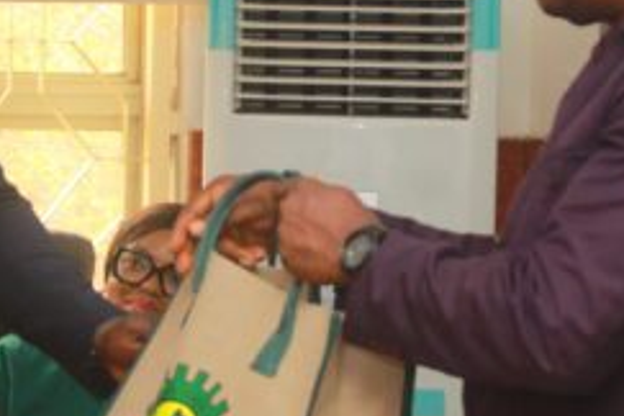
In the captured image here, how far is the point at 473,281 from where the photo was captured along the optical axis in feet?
6.27

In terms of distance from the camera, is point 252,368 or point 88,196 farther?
point 88,196

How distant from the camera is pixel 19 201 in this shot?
2.57 meters

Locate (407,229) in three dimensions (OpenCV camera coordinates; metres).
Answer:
(0.09, 0.02, 2.19)

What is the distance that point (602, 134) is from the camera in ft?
6.34

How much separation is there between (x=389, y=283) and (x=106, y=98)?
8.70 ft

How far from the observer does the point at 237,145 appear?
12.7ft

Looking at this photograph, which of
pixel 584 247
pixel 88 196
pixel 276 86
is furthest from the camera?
pixel 88 196

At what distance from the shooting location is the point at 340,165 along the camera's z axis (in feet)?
12.6

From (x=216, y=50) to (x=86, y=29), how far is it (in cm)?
74

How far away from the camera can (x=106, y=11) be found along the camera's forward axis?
14.9ft

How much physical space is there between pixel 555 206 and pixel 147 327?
2.09 ft

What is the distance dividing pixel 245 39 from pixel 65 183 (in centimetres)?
82

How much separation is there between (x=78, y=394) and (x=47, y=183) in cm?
109

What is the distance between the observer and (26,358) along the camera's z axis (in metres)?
3.56

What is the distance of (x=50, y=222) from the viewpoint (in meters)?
4.57

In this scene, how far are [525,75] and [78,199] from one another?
940 millimetres

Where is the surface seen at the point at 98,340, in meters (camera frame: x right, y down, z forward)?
(-0.23, 0.14, 2.44)

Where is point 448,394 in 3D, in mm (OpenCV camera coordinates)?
(239, 327, 3981)

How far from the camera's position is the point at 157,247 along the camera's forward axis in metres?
3.57

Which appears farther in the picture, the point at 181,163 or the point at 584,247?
the point at 181,163

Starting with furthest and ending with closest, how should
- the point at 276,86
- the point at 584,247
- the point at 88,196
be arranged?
the point at 88,196 > the point at 276,86 > the point at 584,247
